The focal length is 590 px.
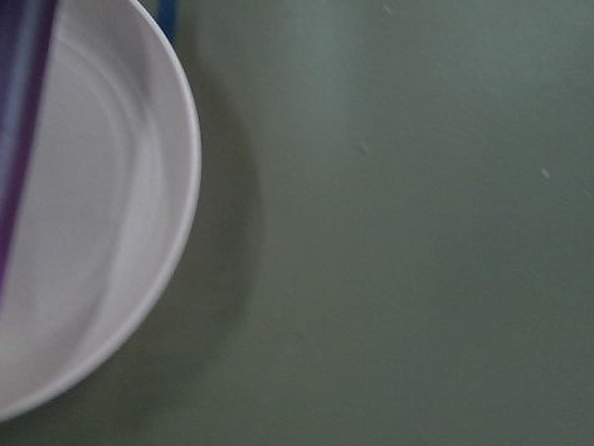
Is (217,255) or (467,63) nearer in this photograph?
(217,255)

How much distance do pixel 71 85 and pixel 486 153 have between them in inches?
7.76

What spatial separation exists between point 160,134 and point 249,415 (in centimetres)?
13.1

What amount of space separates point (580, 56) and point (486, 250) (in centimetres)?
10.6

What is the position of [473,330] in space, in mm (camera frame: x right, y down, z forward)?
(79, 49, 268)

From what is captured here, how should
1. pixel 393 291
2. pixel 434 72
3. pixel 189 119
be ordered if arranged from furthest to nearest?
pixel 434 72 → pixel 393 291 → pixel 189 119

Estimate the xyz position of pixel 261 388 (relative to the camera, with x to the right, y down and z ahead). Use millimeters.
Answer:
(-16, 74, 259)

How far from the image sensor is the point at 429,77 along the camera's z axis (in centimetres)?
28.7

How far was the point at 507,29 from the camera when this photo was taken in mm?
294

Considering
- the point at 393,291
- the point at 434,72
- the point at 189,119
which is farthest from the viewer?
the point at 434,72

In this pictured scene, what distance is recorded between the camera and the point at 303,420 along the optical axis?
0.842 feet

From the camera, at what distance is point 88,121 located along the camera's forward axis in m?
0.270

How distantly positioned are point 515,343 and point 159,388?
161 mm

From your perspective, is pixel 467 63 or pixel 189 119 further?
pixel 467 63

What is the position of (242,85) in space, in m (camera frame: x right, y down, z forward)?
(-0.026, -0.066, 0.282)

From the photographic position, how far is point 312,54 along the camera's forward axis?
287mm

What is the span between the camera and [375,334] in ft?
0.866

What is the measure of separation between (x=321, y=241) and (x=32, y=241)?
0.133m

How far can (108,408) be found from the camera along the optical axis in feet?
0.840

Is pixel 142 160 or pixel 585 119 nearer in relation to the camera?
pixel 142 160

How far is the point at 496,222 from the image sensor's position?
277 mm

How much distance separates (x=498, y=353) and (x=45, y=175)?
0.729ft

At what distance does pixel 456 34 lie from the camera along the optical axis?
292mm
